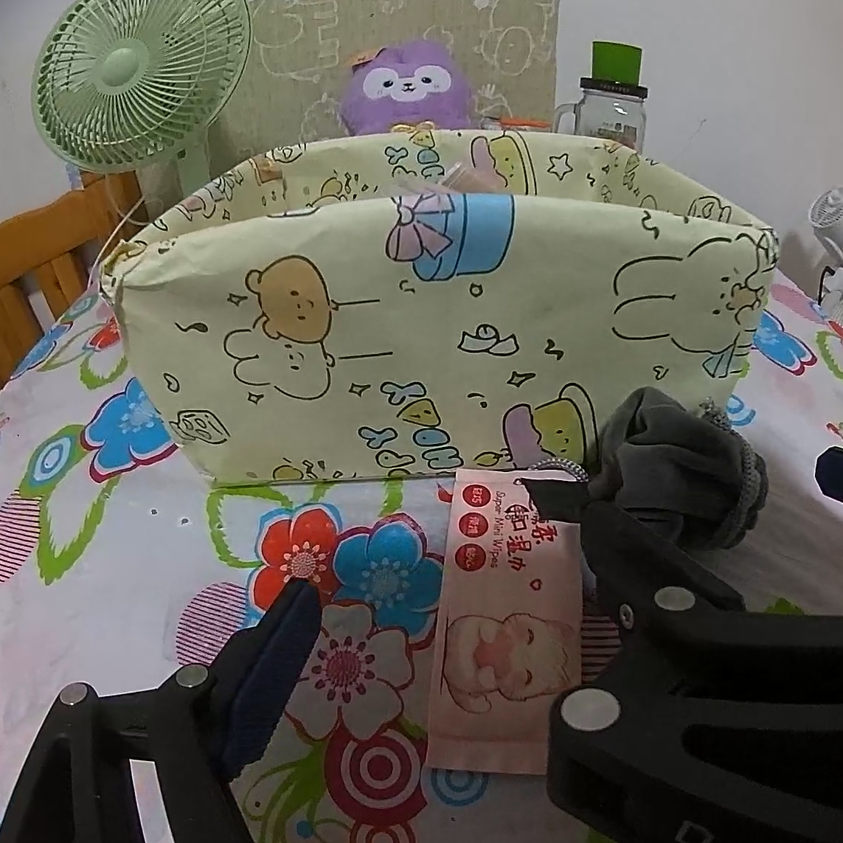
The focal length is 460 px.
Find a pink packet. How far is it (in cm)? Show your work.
Location: (509, 608)
Edge pixels: (437, 614), (580, 626)
Size in pixels = √((580 - 437)² + (626 - 614)²) = 144 px
Physical size ≈ 3.9 cm
Distance from the camera = focal length × physical size / size in pixels = 460 × 3.9 / 144 = 12.5 cm
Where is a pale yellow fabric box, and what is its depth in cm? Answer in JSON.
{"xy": [304, 335], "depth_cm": 10.6}
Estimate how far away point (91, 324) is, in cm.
27.0
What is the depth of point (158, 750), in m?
0.05
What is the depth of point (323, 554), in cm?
14.1
